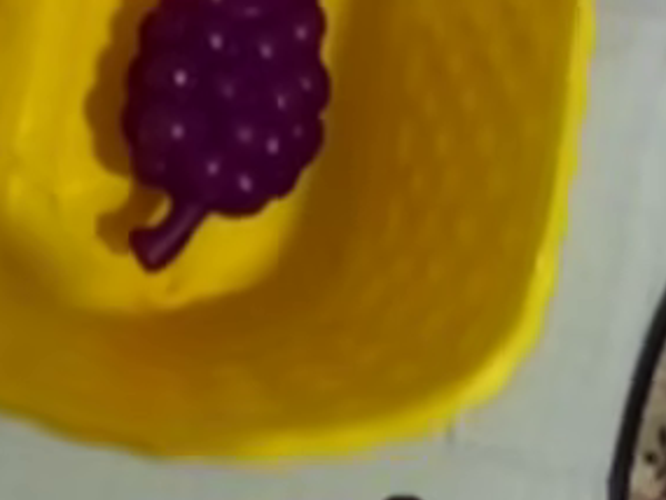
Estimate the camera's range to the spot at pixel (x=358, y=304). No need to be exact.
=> Roughly 286 mm.
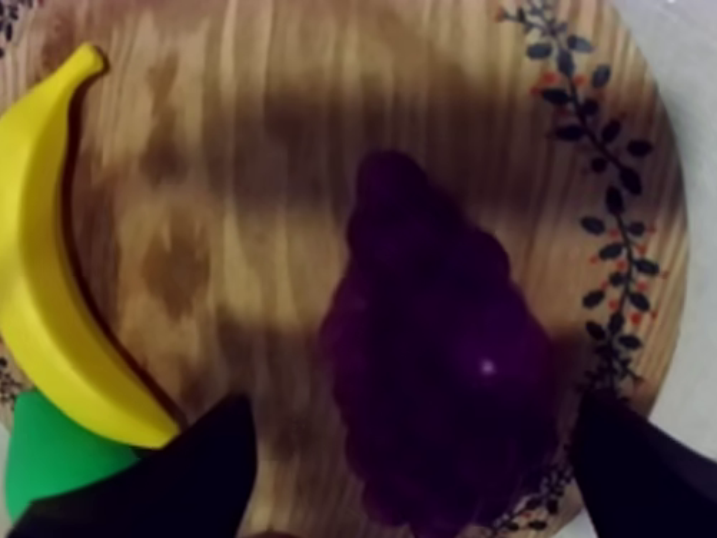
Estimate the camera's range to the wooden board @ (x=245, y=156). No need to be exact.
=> Roughly 186 mm.
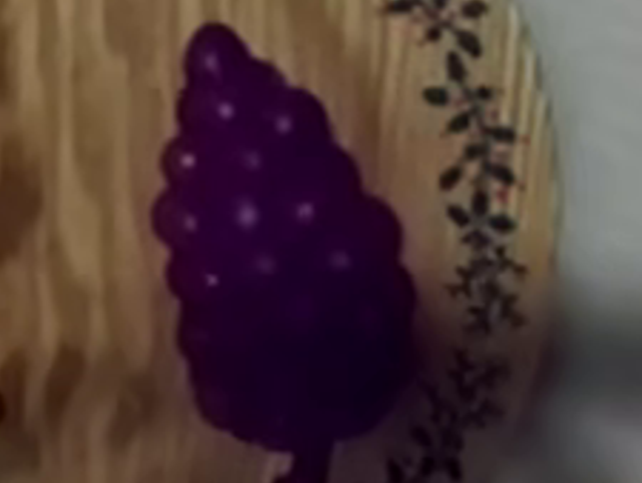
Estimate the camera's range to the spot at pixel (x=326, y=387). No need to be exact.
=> Roughly 296 mm.
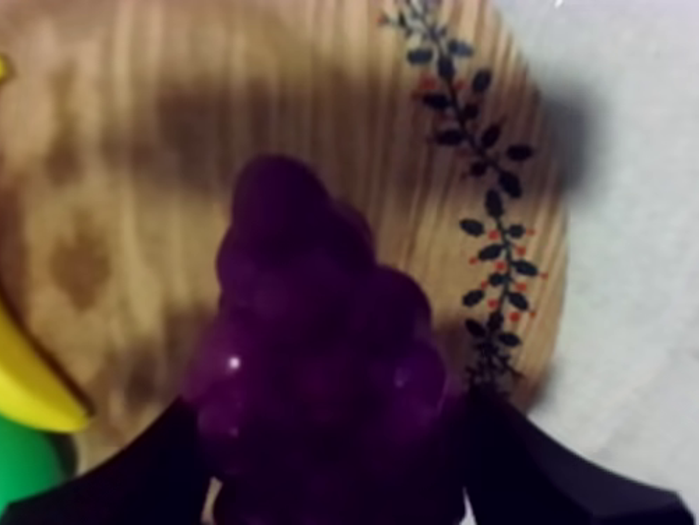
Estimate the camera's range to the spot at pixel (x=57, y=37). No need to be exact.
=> Roughly 165 mm.
